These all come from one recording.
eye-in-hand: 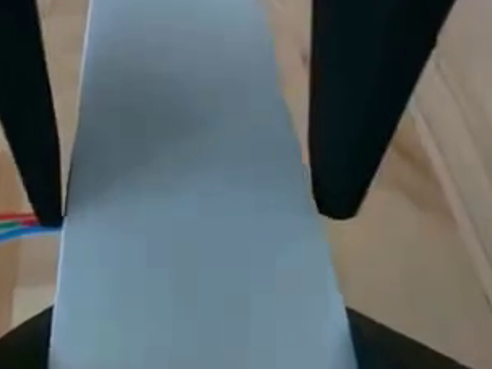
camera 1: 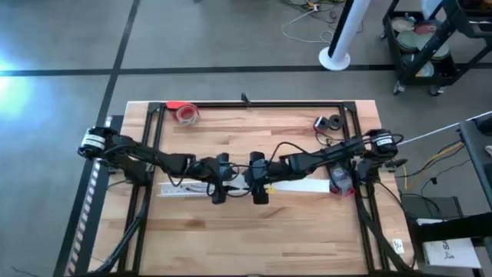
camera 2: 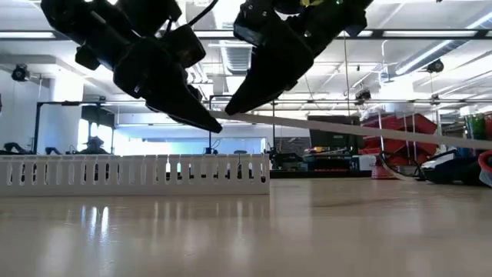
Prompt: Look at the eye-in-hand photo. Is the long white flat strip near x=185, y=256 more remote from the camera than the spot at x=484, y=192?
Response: No

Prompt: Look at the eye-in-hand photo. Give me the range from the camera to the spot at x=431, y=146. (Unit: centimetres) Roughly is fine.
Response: 28

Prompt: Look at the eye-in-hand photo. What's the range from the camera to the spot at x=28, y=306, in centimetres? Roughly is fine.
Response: 20

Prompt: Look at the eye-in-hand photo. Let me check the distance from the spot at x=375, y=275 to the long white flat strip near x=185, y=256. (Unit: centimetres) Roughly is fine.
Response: 16

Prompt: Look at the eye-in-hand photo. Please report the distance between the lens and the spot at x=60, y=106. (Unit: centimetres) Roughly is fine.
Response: 26

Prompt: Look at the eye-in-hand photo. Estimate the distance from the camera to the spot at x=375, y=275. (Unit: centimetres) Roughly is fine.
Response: 24

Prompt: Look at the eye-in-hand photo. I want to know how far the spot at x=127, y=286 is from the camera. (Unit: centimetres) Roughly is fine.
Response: 9

